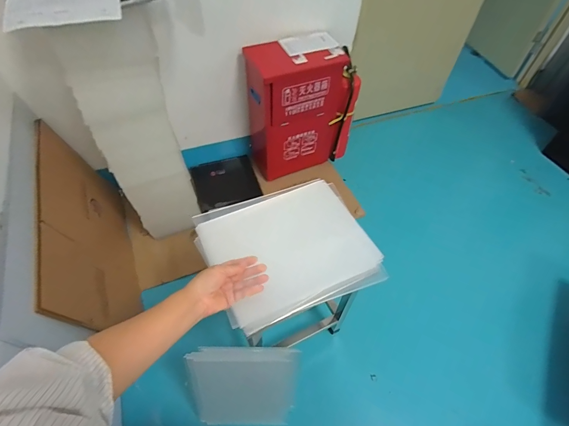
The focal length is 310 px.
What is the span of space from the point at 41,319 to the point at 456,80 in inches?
108.14

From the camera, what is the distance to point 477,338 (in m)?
1.212

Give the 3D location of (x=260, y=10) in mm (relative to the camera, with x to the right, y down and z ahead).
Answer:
(-101, -873, 1382)

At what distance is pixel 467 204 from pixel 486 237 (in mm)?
220

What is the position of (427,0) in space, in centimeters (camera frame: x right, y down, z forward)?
(73.2, -108.8, 161.1)

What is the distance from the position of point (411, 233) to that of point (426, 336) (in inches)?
19.45

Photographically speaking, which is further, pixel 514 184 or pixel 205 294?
pixel 514 184

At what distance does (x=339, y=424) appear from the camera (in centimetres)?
127.1

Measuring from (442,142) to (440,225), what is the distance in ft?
1.909

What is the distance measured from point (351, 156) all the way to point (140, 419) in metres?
1.430

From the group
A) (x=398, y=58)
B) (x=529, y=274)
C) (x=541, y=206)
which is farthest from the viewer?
(x=398, y=58)

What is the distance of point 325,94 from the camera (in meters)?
1.299

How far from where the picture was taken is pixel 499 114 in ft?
6.883

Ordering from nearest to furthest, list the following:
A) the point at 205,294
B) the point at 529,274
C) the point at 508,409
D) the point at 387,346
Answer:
the point at 205,294 → the point at 508,409 → the point at 529,274 → the point at 387,346

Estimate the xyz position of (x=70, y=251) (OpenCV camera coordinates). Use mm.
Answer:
(-608, 111, 903)

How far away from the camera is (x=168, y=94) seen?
1258 millimetres

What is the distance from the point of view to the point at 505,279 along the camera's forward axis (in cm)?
124.1

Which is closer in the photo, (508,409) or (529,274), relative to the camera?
(508,409)

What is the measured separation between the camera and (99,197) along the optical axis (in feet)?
3.958

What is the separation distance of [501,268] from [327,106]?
39.40 inches

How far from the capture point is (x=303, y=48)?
122.9 cm

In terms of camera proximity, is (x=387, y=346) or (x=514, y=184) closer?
(x=387, y=346)

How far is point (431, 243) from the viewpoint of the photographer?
1.498 meters
